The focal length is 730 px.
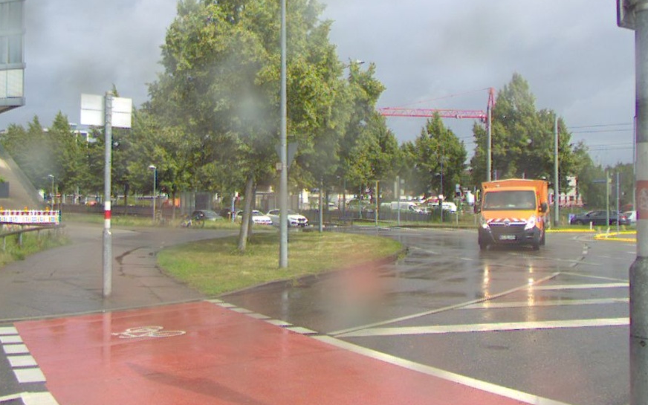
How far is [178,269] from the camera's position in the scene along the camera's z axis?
16129mm

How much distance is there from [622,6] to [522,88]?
80.2 metres

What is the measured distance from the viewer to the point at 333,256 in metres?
19.4

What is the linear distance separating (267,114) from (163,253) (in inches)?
205

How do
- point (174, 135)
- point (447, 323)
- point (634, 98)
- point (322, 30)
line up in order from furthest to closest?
point (322, 30), point (174, 135), point (447, 323), point (634, 98)

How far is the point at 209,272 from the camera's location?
50.7 ft

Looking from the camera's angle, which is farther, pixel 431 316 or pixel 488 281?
pixel 488 281

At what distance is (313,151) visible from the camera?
117ft

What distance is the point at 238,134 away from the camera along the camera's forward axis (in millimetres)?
22941

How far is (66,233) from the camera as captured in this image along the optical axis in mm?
27184

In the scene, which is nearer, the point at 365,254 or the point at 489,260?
the point at 365,254

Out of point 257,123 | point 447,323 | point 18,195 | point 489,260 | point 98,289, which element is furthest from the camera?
point 18,195

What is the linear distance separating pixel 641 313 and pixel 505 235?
55.3 feet

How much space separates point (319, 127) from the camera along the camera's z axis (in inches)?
1189

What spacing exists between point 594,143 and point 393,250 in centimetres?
2106

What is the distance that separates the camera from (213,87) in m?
22.6

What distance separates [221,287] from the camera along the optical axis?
13.6 metres

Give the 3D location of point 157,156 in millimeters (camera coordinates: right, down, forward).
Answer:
(-14604, -3882, 62863)

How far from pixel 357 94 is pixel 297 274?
57.8 feet

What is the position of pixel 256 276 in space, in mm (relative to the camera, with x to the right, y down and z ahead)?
(-1383, 1411, 14704)

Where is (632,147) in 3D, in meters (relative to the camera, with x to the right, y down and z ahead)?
(1.22, -0.22, 3.28)

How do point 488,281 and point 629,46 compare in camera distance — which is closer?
point 629,46

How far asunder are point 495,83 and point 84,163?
43692 mm
